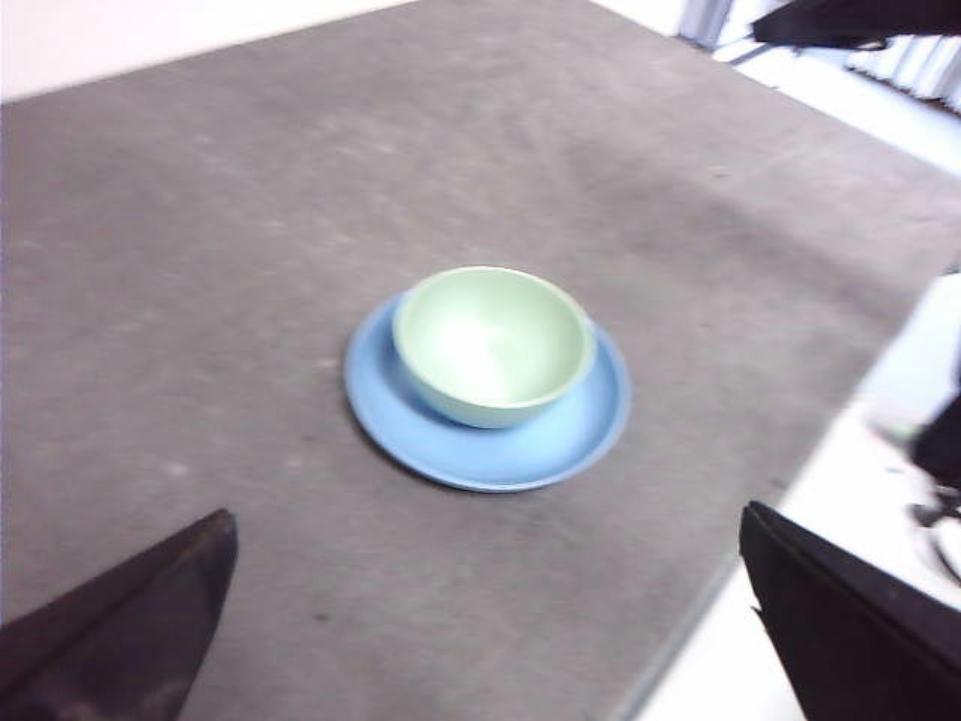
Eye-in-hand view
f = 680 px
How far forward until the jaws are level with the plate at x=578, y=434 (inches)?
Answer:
12.8 in
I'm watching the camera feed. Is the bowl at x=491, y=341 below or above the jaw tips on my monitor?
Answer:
above
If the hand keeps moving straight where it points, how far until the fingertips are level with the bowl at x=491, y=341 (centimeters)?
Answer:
39.4 cm
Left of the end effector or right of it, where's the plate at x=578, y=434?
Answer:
right
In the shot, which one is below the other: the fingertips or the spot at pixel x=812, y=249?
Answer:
the fingertips
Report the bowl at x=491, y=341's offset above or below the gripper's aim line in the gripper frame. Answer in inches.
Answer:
down 3.9 in
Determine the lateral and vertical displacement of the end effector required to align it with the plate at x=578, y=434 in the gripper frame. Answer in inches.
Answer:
right 2.4 in, down 5.7 in
